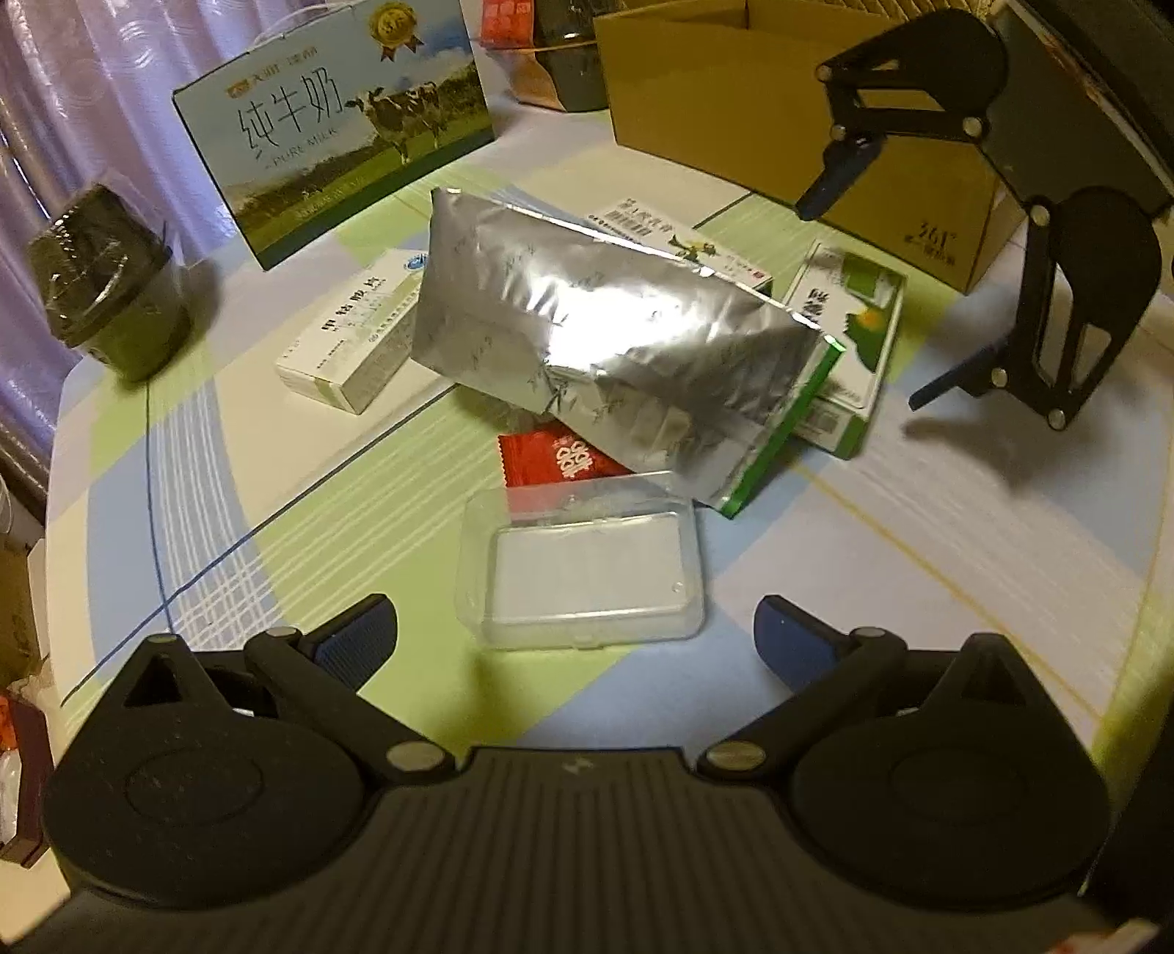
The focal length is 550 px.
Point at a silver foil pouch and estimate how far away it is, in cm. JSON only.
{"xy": [679, 369], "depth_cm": 19.4}
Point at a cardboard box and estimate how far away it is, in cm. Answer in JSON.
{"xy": [715, 87], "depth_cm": 31.3}
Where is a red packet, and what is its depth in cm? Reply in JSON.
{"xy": [548, 455], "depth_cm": 23.1}
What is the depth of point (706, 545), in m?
0.214
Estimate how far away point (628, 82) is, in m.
0.377
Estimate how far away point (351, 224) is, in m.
0.448
